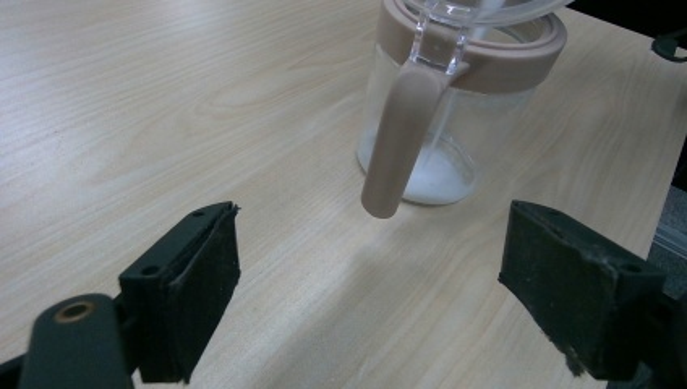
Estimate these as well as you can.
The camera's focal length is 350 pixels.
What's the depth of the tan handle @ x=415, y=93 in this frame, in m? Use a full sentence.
From where the picture was taken, the tan handle @ x=415, y=93 is about 0.119 meters away.

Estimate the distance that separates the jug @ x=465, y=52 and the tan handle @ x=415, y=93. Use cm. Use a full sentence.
As the crow flies, the jug @ x=465, y=52 to the tan handle @ x=415, y=93 is 2.7 centimeters.

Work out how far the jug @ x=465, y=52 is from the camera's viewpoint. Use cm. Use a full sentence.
The distance between the lens and the jug @ x=465, y=52 is 12.7 centimeters.

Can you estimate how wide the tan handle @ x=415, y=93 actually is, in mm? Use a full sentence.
The width of the tan handle @ x=415, y=93 is 17 millimeters.

